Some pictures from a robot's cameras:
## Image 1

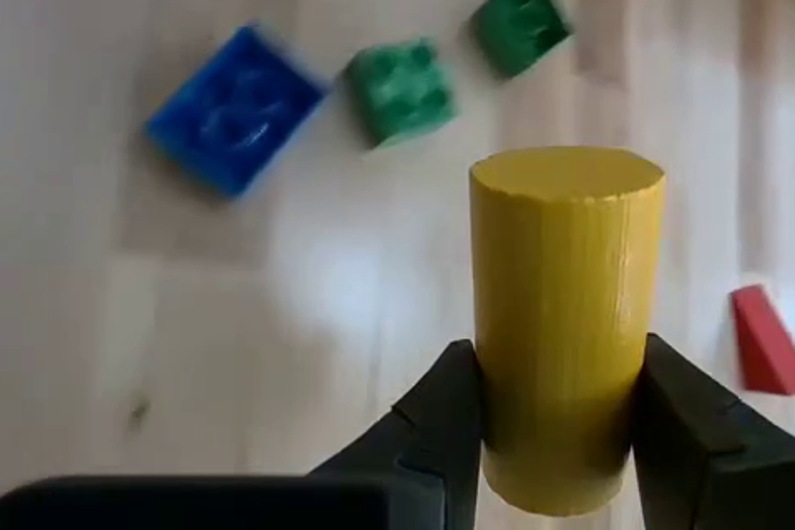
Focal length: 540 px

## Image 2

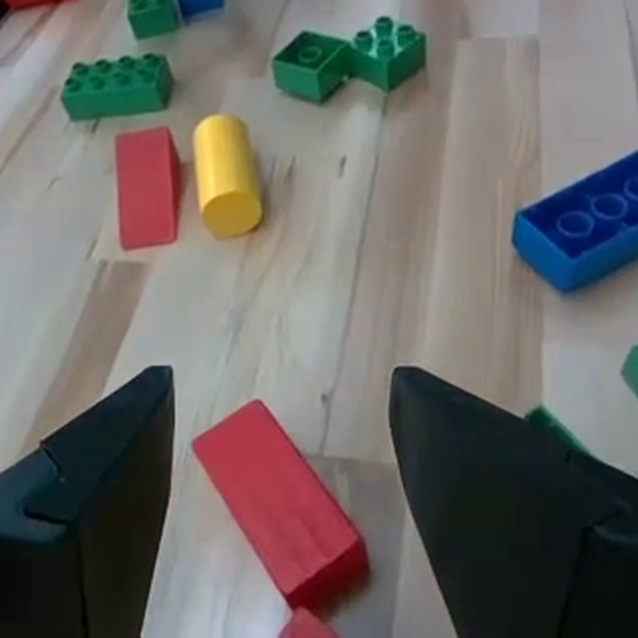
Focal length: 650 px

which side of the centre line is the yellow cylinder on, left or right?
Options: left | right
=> left
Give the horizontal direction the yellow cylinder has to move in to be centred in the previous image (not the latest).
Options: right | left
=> left
